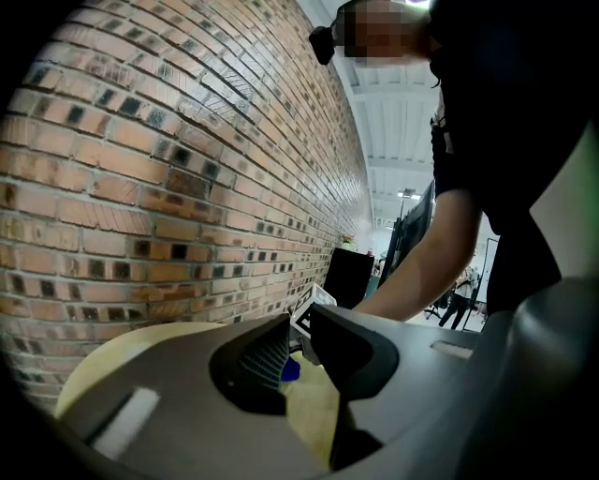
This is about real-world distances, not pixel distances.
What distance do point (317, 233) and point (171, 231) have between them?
903mm

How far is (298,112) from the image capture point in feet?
1.848

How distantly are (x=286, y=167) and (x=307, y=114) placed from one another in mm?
360

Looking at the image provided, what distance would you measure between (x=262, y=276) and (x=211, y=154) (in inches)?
20.68

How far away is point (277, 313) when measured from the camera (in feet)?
2.714

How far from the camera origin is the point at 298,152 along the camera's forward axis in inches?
25.44

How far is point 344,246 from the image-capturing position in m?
1.683

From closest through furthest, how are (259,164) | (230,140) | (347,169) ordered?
(230,140) < (259,164) < (347,169)

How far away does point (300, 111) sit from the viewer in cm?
57.5

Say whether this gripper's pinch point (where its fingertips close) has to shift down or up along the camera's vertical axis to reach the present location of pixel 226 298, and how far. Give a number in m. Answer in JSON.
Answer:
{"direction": "down", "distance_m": 0.181}

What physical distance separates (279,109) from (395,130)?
226.5 cm

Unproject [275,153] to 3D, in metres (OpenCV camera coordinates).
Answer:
(-0.099, -0.349, 0.530)

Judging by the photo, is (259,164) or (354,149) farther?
(354,149)

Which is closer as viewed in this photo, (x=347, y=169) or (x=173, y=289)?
(x=173, y=289)

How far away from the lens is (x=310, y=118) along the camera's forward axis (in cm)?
65.2

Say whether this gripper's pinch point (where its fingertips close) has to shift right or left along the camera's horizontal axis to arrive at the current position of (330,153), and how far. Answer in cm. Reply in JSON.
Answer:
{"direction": "right", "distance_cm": 22.6}

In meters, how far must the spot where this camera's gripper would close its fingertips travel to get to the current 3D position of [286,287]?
0.794

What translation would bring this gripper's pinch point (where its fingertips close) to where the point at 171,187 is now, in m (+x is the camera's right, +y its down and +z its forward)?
(-0.325, -0.177, 0.160)

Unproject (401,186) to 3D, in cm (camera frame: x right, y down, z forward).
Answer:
(262.2, -132.3, 303.9)

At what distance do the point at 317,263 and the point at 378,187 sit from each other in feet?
11.501

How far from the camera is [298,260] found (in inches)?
35.27

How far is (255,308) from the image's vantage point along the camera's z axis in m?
0.638

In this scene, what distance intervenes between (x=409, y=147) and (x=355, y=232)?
184.5 cm

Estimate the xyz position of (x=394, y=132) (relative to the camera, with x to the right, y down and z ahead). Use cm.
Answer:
(150.6, -166.8, 168.2)

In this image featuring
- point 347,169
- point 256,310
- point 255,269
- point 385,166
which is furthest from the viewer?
point 385,166

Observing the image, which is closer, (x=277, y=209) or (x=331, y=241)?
(x=277, y=209)

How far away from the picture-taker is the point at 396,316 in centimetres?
24.0
